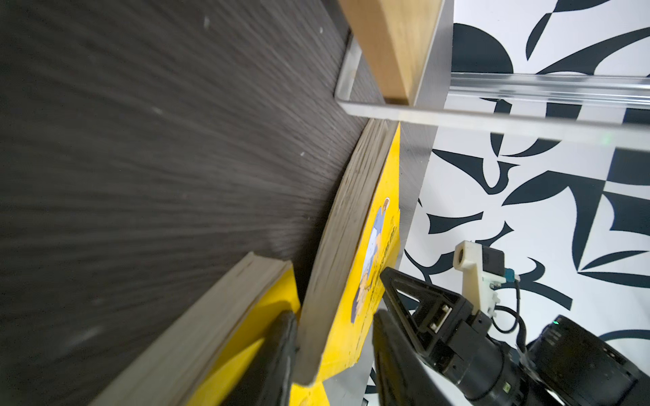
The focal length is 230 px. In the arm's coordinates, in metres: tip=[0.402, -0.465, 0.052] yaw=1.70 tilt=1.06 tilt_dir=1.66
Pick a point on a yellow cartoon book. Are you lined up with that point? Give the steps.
Yellow cartoon book: at (360, 243)
Going straight down, the gripper lands at: (323, 320)
Gap right in the picture ≈ 0.034 m
Gap up in the picture ≈ 0.015 m
Picture right, in the arm's axes = (cos(yaw), sin(yaw)) = (cos(1.70), sin(1.70)) = (-0.129, 0.992)
Picture up, in the arm's axes = (-sin(yaw), cos(yaw)) = (-0.992, -0.129)
Move = gap right · picture right + gap up · picture up = 0.034 · (-0.129, 0.992) + 0.015 · (-0.992, -0.129) = (-0.019, 0.032) m
Target = tip + move = (0.402, -0.465) + (-0.019, 0.032) = (0.383, -0.433) m
Length of the move = √((-0.019)² + 0.032²) = 0.037 m
Lined up (within 0.02 m)? 0.037 ≥ 0.02, so no
